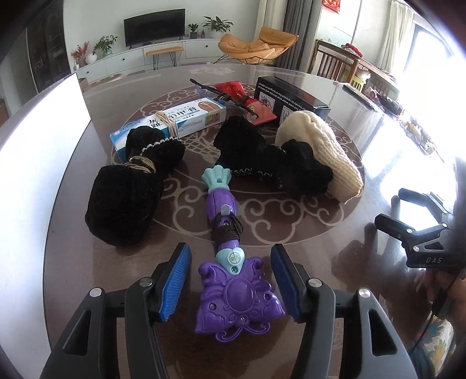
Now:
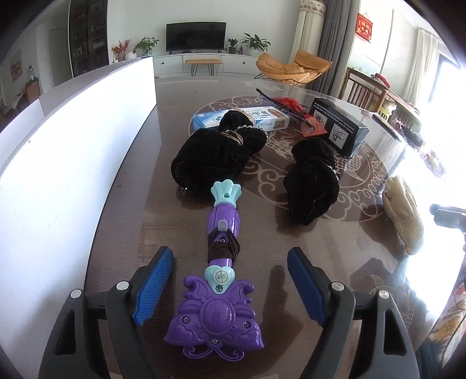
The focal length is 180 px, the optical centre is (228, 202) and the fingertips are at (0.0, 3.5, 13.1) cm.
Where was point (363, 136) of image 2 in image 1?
[324, 115]
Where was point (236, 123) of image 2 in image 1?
[141, 144]
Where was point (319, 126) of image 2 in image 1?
[265, 111]
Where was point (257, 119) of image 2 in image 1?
[179, 121]
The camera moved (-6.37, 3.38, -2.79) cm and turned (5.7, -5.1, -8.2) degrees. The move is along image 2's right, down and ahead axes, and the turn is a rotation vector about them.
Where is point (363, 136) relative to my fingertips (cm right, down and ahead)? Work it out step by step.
Match in image 1: (324, 115)
Lens distortion: too large to triangulate
Depth ≈ 20.2 cm
Right of the camera ≈ 20.7 cm
Down from the camera ≈ -10.1 cm
Offset = (right, down, depth) - fingertips = (20.7, -10.1, 20.2) - (0.0, 3.5, 13.1) = (20.7, -13.6, 7.1) cm
If I closed now, would that point be between the fingertips? no
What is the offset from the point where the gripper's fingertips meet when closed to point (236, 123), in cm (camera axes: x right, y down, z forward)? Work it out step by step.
Match in image 1: (141, 144)
Lens distortion: too large to triangulate
Depth ≈ 16.7 cm
Right of the camera ≈ 0.8 cm
Down from the camera ≈ -7.9 cm
Offset = (right, down, depth) - fingertips = (0.8, -7.9, 16.7) - (0.0, 3.5, 13.1) = (0.8, -11.4, 3.6) cm
If I closed now, would that point be between the fingertips? no
